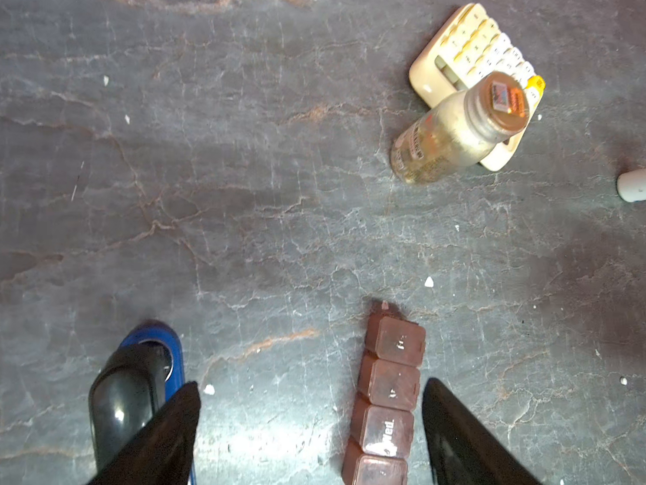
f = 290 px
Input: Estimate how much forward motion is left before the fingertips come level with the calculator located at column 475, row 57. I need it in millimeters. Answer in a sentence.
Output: The axial distance from the jaws to the calculator located at column 475, row 57 is 262 mm.
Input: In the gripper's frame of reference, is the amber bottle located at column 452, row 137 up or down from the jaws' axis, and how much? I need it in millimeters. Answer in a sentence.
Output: The up/down offset of the amber bottle located at column 452, row 137 from the tool axis, in gripper coordinates, is 50 mm up.
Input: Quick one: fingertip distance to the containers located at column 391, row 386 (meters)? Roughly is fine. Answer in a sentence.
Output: Measured at the fingertips, my distance to the containers located at column 391, row 386 is 0.14 m.
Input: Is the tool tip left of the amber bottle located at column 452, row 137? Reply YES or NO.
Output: YES
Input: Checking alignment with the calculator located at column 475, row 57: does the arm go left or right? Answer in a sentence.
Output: Relative to my fingers, the calculator located at column 475, row 57 is on my right.
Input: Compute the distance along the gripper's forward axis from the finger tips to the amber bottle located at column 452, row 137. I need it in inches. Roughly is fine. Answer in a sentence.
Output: Projected onto the approach axis, the distance from the fingertips to the amber bottle located at column 452, row 137 comes to 6 in.
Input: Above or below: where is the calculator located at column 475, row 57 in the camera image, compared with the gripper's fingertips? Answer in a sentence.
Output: In the camera image, the calculator located at column 475, row 57 is above the gripper's fingertips.
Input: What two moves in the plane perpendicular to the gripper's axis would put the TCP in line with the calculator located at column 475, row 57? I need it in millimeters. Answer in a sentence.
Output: In the end effector's frame, pointing the fingers straight at the calculator located at column 475, row 57 calls for a shift of 164 mm right and 100 mm up.
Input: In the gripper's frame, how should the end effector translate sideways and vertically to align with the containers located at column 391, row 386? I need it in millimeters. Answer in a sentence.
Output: To center the containers located at column 391, row 386 on the tool axis, the gripper moves 60 mm right and 101 mm down.
